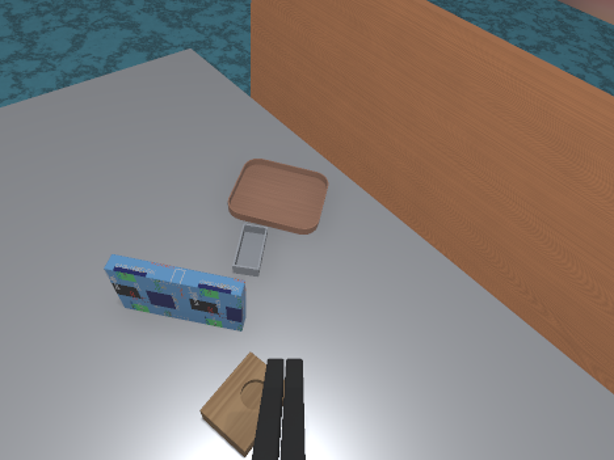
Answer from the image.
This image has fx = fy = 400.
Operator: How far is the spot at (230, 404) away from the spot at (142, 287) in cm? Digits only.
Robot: 15.3
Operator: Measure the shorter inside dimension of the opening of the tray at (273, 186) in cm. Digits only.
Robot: 11.6
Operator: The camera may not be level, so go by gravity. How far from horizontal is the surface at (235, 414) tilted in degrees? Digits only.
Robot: 0
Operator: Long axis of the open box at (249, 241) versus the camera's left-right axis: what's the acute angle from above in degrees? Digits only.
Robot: 84
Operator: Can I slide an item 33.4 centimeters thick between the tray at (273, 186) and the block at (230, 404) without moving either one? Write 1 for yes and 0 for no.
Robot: 0
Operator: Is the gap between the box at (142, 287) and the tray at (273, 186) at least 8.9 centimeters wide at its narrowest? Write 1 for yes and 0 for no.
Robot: 1
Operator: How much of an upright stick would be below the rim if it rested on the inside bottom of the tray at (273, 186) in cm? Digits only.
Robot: 1.2
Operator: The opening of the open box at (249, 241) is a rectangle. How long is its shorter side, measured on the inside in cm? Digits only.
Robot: 3.0
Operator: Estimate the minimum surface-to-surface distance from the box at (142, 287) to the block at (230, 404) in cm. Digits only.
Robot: 3.9
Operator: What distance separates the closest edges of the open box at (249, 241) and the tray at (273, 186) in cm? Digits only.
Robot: 1.4
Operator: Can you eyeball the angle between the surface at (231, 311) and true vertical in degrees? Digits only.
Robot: 0
